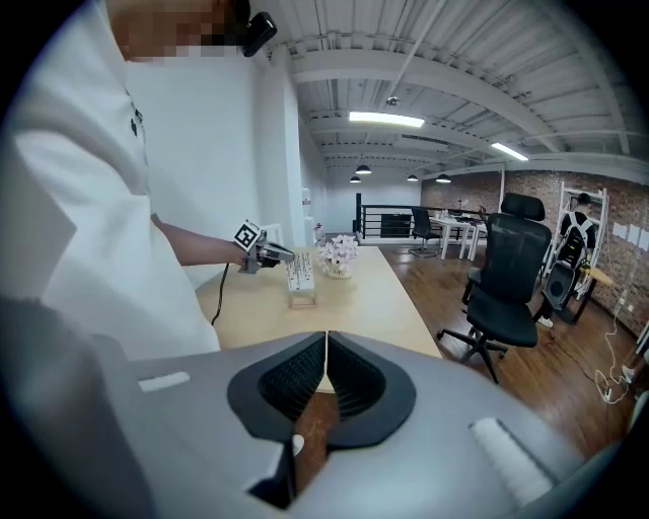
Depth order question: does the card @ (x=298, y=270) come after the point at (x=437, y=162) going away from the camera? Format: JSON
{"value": false}
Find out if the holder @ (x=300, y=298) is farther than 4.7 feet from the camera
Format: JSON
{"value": false}
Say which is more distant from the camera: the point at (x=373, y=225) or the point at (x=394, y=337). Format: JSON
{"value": "point at (x=373, y=225)"}
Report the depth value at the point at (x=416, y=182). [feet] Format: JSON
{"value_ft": 15.9}
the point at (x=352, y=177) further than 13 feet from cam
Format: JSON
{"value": true}
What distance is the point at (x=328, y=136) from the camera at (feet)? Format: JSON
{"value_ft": 12.0}
